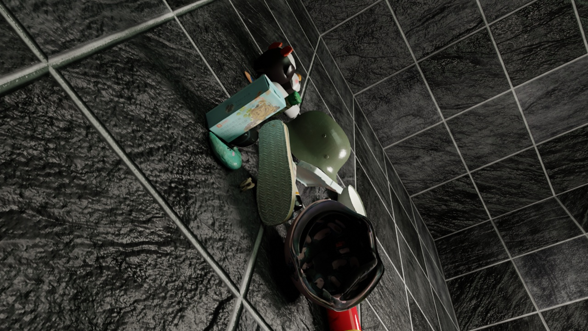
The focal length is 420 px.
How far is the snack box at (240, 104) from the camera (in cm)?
95.9
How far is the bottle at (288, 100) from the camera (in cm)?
134.0
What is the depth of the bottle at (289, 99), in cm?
143.6
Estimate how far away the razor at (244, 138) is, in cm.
106.5
